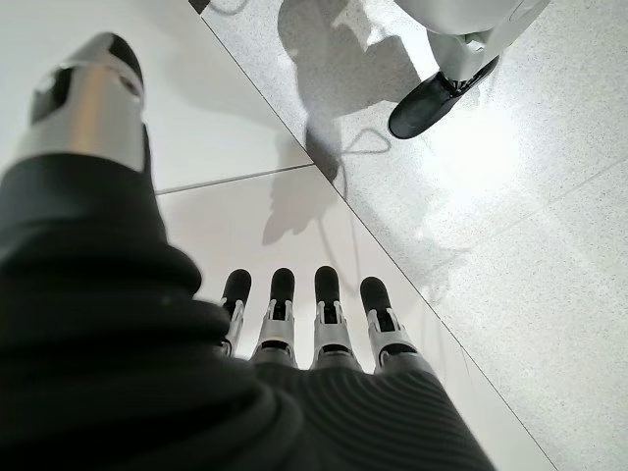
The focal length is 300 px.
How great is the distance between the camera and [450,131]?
1.810ft

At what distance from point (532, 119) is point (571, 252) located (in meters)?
0.24

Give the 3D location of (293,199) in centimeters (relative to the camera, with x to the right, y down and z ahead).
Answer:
(0.1, -2.1, 36.0)

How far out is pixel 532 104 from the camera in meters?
0.51

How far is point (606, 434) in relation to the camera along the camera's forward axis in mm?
588

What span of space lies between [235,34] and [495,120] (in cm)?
50.0

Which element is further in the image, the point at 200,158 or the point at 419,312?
the point at 419,312

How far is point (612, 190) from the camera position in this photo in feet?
1.68

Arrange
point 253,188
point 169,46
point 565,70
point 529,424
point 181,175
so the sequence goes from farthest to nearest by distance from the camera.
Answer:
point 529,424 > point 565,70 > point 169,46 > point 253,188 > point 181,175

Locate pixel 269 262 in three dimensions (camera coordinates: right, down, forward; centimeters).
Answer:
(-1.9, 3.5, 23.9)

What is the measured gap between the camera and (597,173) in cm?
51.2

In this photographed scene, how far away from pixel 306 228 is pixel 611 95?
20.93 inches

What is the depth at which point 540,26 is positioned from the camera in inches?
19.33

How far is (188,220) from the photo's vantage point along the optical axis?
19.9 cm

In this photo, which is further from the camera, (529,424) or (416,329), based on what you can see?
(529,424)

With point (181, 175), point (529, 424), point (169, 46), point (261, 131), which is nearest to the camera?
point (181, 175)

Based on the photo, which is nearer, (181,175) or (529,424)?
(181,175)

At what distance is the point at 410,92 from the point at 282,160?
28.1 centimetres

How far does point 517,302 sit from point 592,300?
11.0 centimetres

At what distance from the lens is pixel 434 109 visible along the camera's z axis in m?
0.51

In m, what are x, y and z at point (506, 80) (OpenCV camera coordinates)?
(0.345, -0.221, 0.516)

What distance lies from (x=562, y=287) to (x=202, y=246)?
650 millimetres

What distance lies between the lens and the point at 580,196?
524 mm
